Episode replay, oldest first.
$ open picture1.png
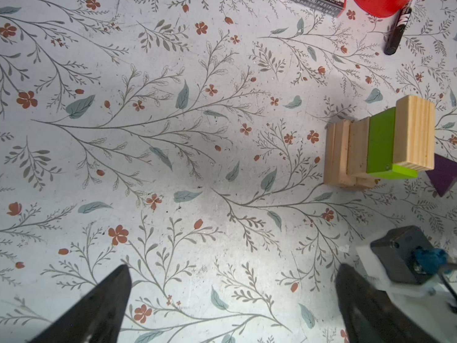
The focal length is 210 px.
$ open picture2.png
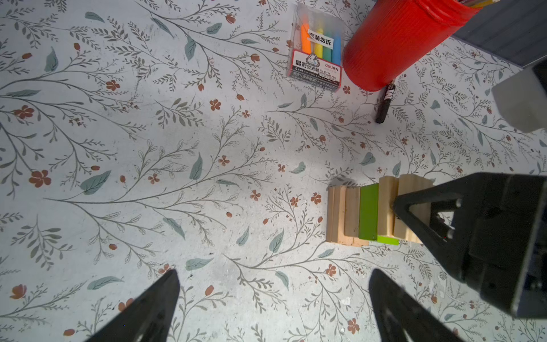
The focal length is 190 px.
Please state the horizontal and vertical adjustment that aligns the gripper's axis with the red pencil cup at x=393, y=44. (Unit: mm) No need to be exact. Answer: right by 180 / up by 116
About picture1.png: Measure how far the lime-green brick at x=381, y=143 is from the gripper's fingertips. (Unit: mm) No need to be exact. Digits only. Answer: 198
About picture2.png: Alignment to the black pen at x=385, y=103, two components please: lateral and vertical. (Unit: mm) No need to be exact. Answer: right by 208 / up by 33
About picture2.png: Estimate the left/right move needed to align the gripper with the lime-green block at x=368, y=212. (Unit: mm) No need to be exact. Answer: right by 112
